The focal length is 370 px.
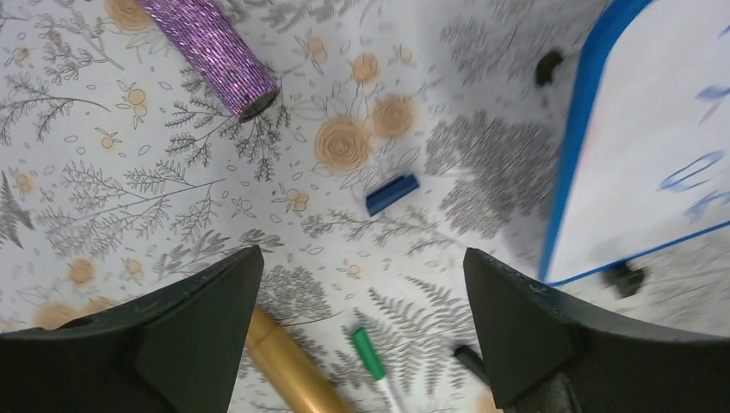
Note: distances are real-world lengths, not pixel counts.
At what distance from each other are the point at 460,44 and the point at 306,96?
0.114 m

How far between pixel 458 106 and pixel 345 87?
80 mm

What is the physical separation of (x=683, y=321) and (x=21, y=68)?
52.5cm

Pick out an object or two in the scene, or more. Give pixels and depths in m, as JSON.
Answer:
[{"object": "blue cap", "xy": [391, 194], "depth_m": 0.263}, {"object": "whiteboard", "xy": [646, 146], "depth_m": 0.139}]

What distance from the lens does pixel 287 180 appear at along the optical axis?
0.273m

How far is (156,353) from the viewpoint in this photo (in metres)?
0.075

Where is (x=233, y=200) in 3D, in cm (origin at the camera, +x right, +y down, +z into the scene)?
(-10.0, -0.7, 27.8)

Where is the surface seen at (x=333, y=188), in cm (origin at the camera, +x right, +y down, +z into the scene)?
(-2.4, -1.6, 27.2)

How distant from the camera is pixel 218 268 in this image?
11.4 centimetres

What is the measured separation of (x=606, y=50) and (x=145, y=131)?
0.953ft

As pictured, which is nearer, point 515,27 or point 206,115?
point 515,27

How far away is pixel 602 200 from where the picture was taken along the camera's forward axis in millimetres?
165

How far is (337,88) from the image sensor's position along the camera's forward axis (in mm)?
262

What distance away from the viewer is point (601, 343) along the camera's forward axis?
63mm

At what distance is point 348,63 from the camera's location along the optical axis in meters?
0.259

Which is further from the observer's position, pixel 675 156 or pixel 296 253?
pixel 296 253

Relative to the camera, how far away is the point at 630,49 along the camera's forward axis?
9.7 centimetres

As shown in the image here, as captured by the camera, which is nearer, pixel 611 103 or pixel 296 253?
pixel 611 103
